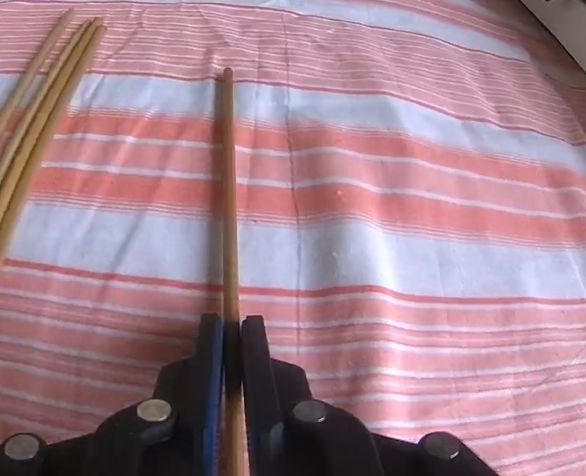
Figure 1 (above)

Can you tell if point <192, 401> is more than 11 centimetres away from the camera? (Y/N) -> N
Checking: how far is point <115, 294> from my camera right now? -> 12.8 centimetres
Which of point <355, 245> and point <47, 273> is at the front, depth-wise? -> point <47, 273>
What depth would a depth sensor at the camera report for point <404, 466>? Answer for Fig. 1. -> 7.0 centimetres
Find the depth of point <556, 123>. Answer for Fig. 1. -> 23.5 centimetres
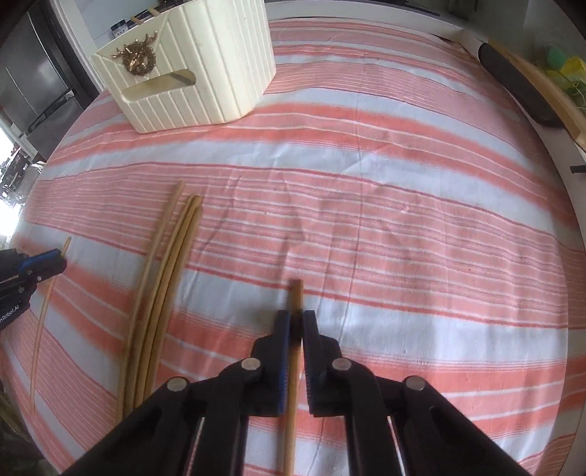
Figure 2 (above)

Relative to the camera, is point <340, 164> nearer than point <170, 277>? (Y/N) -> N
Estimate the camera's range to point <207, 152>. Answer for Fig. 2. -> 18.4 centimetres
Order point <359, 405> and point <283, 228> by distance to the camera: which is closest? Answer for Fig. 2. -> point <359, 405>
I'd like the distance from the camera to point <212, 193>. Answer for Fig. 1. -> 15.7 centimetres
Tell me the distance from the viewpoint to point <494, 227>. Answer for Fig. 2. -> 13.0 centimetres
